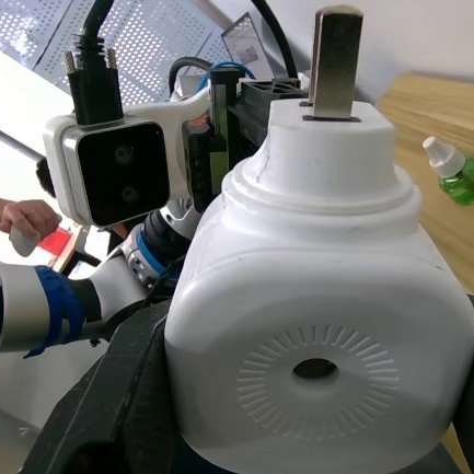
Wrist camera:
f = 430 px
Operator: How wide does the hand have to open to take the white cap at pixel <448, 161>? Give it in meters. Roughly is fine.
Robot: about 0.03 meters
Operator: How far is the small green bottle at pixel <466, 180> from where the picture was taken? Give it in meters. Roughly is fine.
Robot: about 0.41 meters
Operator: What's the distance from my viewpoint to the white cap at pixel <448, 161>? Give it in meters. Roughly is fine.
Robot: about 0.41 meters
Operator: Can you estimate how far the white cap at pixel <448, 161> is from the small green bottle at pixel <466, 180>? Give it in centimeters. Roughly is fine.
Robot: about 3 centimeters
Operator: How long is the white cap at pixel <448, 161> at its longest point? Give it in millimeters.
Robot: about 46 millimeters
